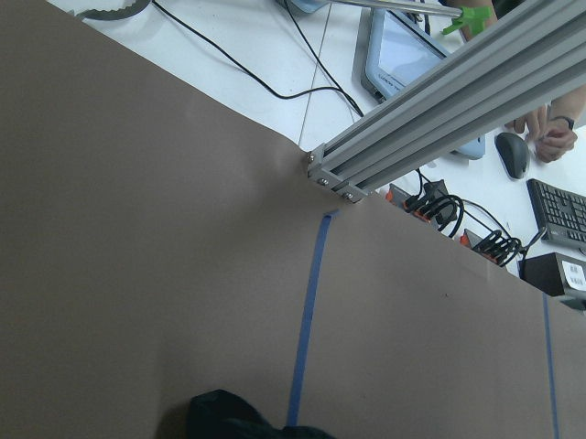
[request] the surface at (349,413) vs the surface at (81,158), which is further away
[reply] surface at (349,413)
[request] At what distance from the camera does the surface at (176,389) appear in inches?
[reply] 11.5
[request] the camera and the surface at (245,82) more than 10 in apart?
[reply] Yes
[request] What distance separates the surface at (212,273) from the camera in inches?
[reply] 13.2
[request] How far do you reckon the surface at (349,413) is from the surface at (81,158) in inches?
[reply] 11.7
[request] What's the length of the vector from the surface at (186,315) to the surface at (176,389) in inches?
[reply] 2.0
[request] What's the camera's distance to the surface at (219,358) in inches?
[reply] 12.5
